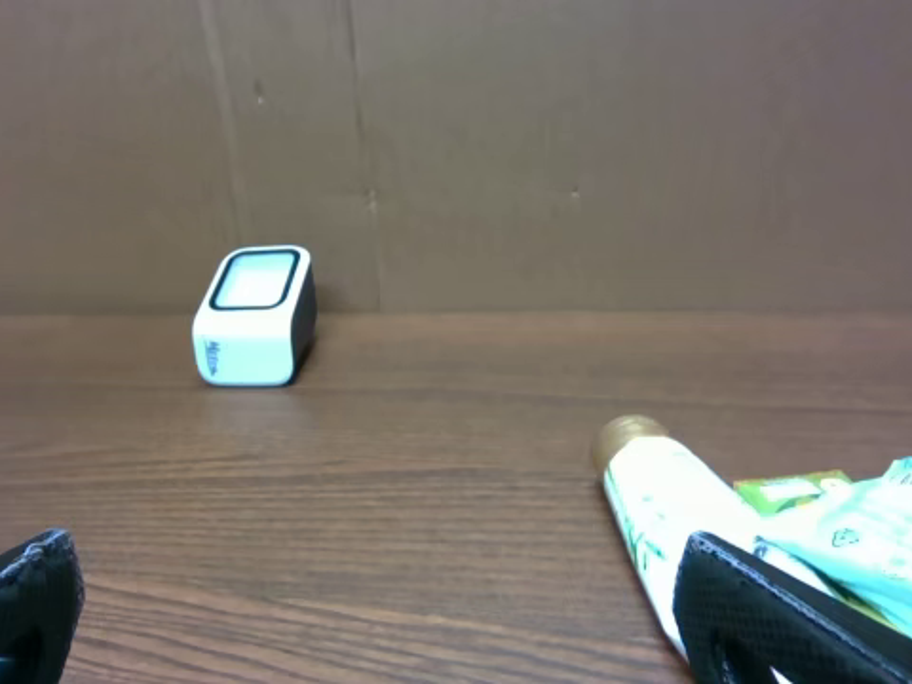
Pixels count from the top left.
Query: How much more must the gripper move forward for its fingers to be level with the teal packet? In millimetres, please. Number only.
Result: 114
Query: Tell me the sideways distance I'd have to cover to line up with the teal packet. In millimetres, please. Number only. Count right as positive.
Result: 201
